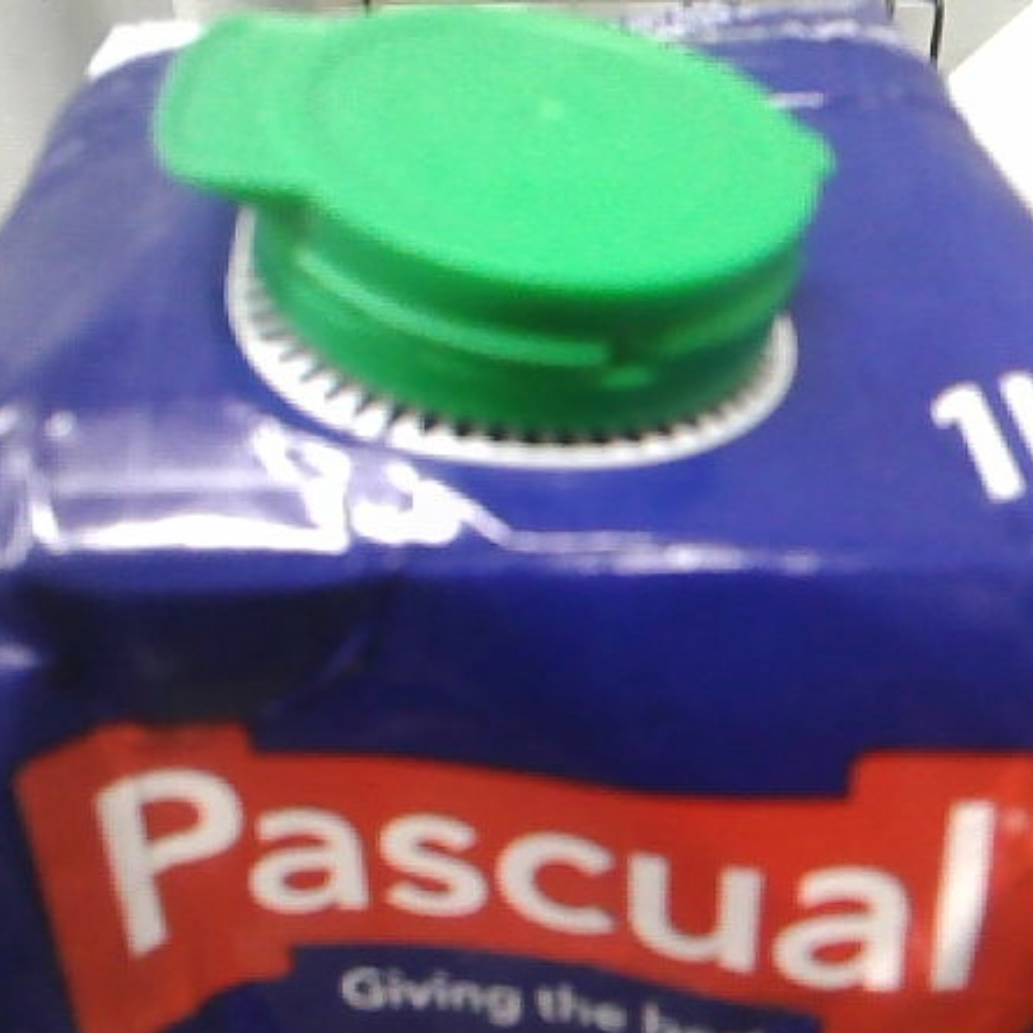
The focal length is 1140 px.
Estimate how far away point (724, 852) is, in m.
0.06
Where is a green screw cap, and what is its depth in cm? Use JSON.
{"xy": [535, 220], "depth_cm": 5.2}
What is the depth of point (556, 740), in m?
0.05
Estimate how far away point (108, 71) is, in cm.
8.1
